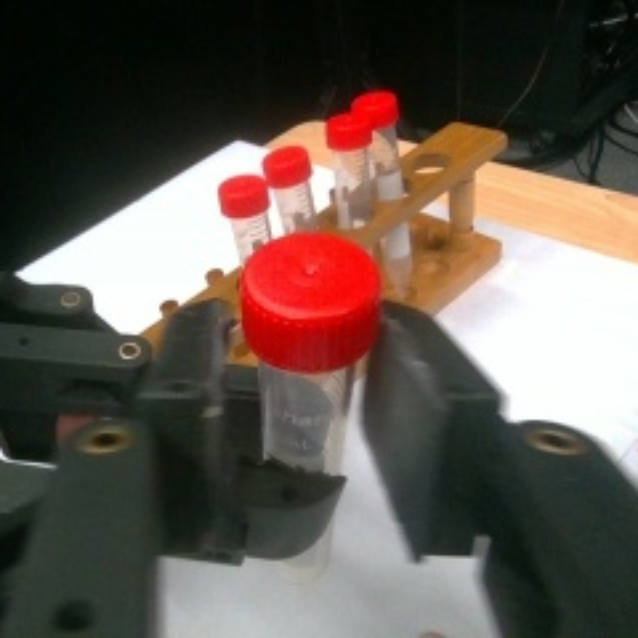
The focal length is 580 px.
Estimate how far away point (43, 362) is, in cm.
12.8
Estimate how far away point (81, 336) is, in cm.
13.3
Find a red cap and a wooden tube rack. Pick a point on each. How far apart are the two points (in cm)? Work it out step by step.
Red cap: pixel (312, 275), depth ~ 8.4 cm
Wooden tube rack: pixel (455, 253), depth ~ 35.4 cm
Gap across the image ~ 12.7 cm
Depth gap = 35.4 - 8.4 = 27.0 cm
Straight-line distance = sqrt(gap across the image**2 + depth gap**2) = sqrt(12.7**2 + 27.0**2) = 29.8 cm
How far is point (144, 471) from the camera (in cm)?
6.1
